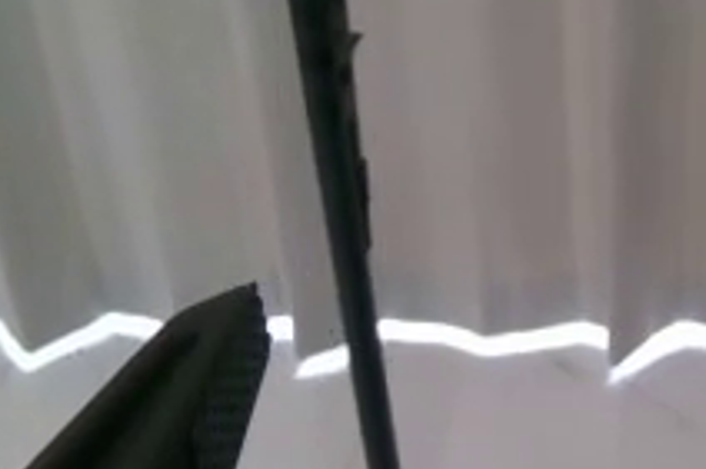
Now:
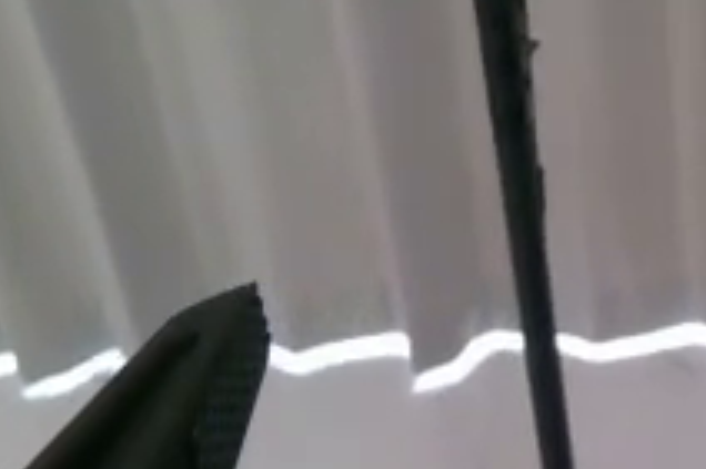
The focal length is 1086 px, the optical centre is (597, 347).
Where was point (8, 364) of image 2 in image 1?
out of view
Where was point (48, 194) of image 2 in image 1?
out of view
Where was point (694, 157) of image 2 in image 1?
[584, 158]
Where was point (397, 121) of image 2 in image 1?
[287, 105]
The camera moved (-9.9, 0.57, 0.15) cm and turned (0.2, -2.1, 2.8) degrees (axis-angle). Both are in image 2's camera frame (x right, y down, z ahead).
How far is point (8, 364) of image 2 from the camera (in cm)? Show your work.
In image 1: out of view, so can't triangulate
Depth by eye ≈ 152.5 cm
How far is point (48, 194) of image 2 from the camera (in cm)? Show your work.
In image 1: out of view, so can't triangulate
Depth by eye ≈ 141.0 cm
